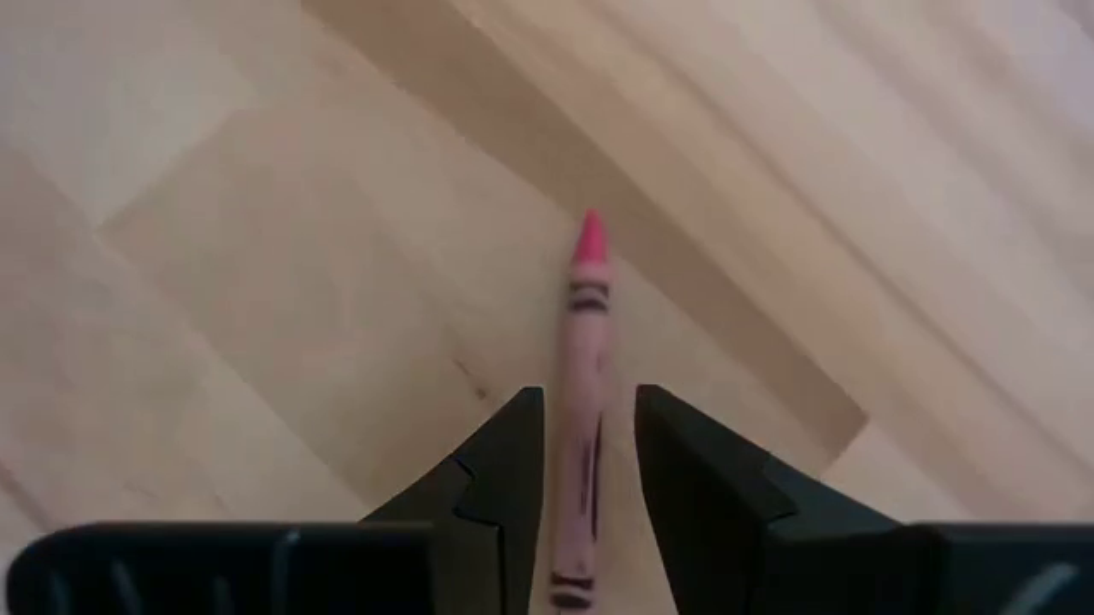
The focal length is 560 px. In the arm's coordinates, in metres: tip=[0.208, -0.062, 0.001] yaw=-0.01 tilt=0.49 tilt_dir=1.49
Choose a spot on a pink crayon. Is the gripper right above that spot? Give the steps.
Pink crayon: at (587, 402)
Spot straight below the gripper: (590, 402)
Error right in the image ≈ -0.001 m
Error up in the image ≈ 0.000 m
Image right, in the arm's axes = (cos(yaw), sin(yaw)) = (cos(-0.01), sin(-0.01)) = (1.000, -0.010)
Image up, in the arm's axes = (-sin(yaw), cos(yaw)) = (0.010, 1.000)
Move = error right × image right + error up × image up = -0.001 × (1.000, -0.010) + 0.000 × (0.010, 1.000) = (-0.001, 0.000) m
Target = tip + move = (0.208, -0.062) + (-0.001, 0.000) = (0.207, -0.062) m
Length of the move = √((-0.001)² + 0.000²) = 0.001 m
Lined up (within 0.02 m)? 0.001 < 0.02, so yes
